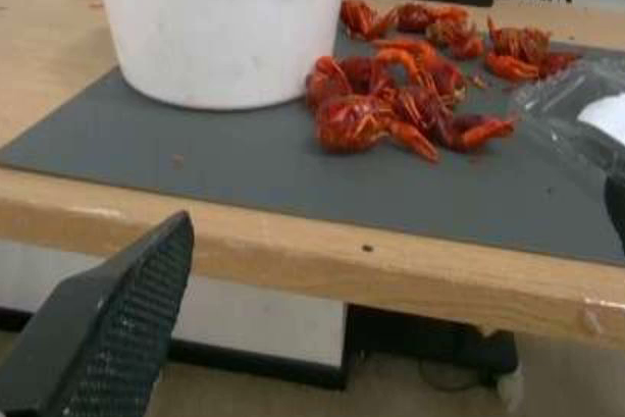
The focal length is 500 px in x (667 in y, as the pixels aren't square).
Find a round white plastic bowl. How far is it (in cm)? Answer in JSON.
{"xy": [220, 2], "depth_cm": 36.6}
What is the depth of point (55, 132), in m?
0.37
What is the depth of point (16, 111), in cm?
40.5
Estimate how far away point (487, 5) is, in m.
0.76
